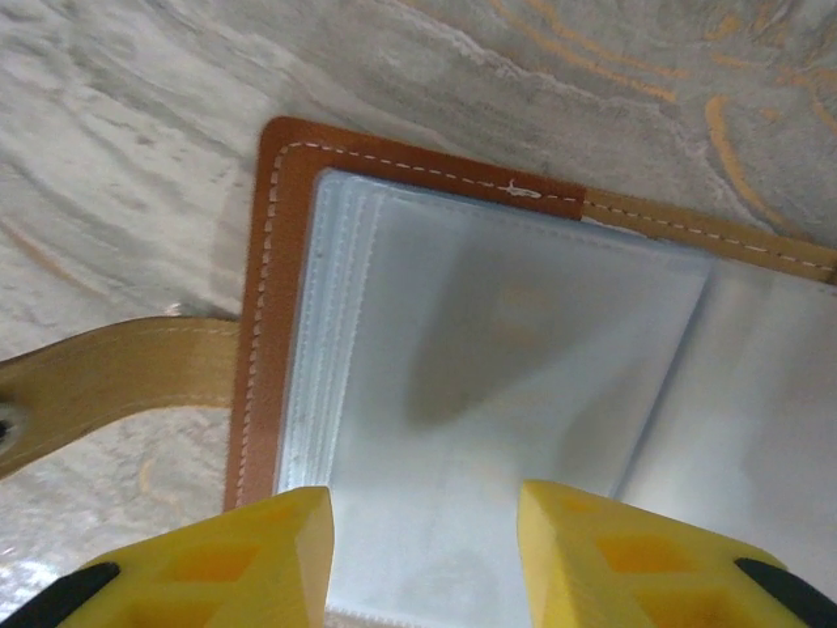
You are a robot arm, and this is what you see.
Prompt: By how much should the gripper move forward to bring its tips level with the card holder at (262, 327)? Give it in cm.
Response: Roughly 2.2 centimetres ahead of the tips.

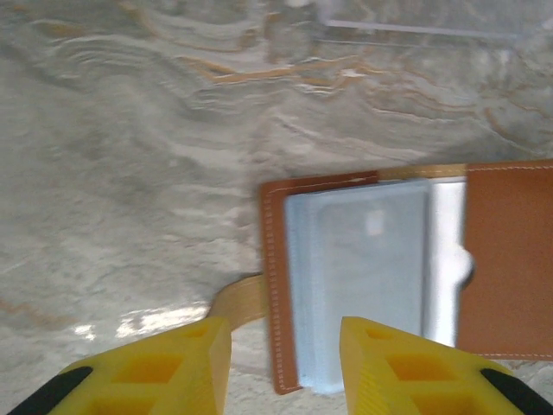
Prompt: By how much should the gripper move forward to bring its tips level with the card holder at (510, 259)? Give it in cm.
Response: Roughly 7.2 centimetres ahead of the tips.

